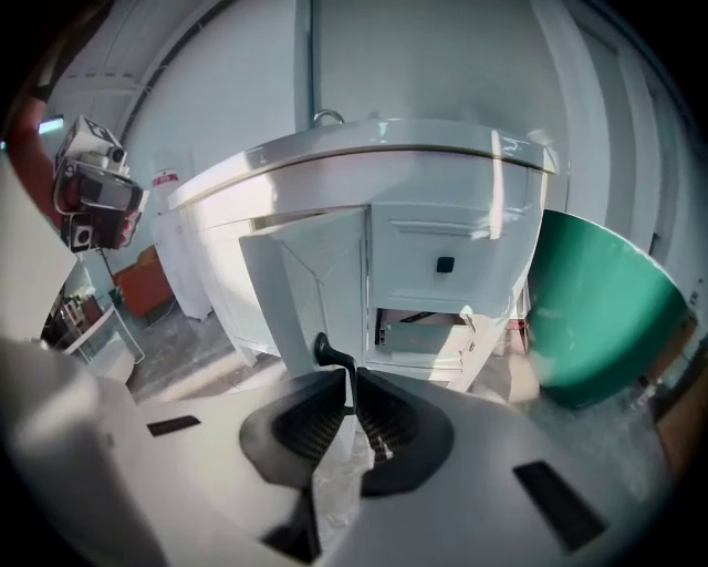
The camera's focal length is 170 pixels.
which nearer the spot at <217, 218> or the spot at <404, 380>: the spot at <404, 380>
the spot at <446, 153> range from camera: 207 mm
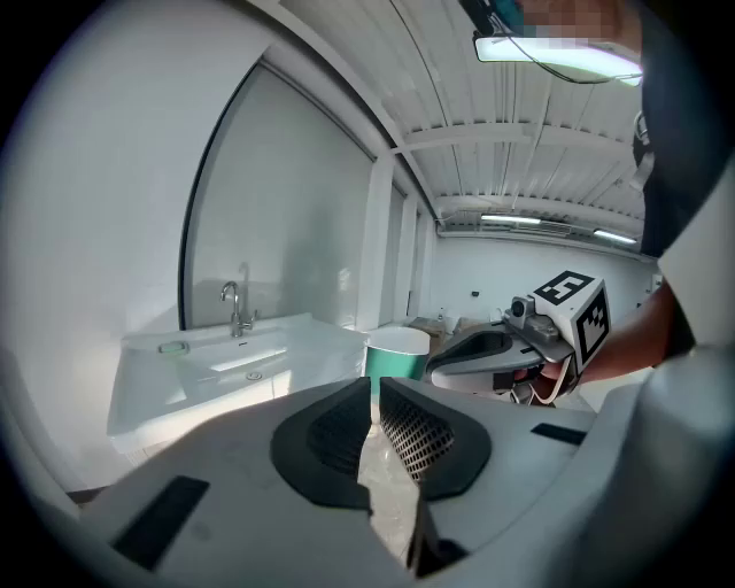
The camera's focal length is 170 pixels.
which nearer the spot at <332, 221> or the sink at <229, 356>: the sink at <229, 356>
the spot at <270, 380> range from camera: 391 mm
